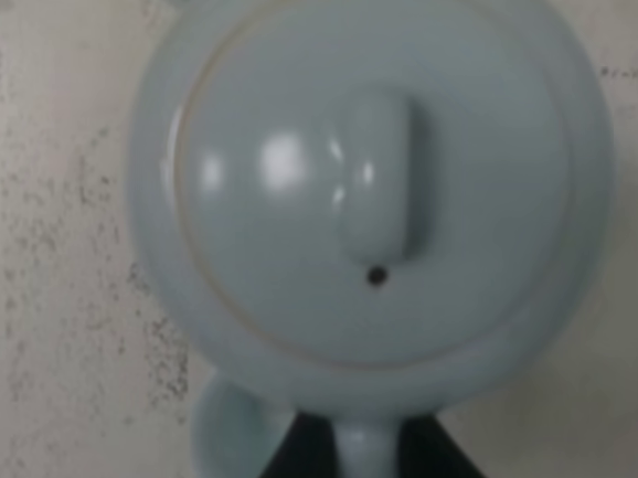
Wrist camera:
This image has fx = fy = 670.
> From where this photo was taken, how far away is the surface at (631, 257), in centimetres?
24 cm from the camera.
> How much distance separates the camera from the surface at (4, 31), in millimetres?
About 215 mm from the camera.
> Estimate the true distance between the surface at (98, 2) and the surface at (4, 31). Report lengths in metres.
Estimated: 0.03 m.
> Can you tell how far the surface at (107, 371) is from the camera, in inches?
9 in, roughly.
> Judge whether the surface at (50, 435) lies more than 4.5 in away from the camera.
Yes
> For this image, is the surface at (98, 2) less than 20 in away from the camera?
Yes
